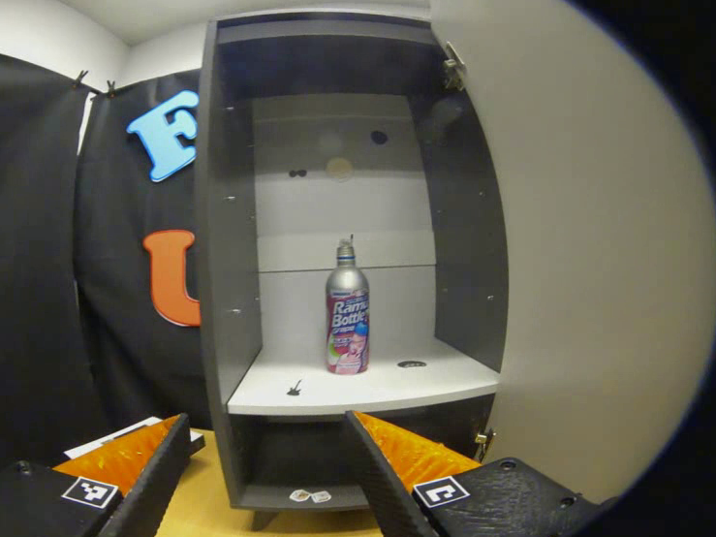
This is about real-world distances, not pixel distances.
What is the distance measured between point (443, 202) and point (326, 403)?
0.44 meters

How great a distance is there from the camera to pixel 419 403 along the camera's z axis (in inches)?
13.09

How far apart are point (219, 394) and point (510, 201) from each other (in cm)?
42.4

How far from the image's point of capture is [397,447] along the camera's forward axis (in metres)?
0.11

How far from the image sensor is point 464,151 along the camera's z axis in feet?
1.45

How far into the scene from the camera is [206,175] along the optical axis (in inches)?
10.98

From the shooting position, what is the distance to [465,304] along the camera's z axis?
1.636 feet

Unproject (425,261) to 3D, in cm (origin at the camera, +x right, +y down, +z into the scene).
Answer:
(13.9, -1.7, 61.9)

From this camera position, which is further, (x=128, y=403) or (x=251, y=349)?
(x=128, y=403)

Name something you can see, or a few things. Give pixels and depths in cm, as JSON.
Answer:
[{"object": "dark cabinet", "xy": [224, 250], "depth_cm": 33.2}]

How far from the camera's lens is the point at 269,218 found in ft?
1.88

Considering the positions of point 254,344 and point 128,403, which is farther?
point 128,403

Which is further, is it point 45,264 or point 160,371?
point 160,371

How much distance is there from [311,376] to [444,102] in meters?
0.55

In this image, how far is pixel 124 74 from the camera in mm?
841

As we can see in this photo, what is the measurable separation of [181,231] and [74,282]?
0.37 meters

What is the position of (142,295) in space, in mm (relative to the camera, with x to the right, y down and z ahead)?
(-597, 82, 713)

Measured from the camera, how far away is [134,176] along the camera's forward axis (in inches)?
27.90
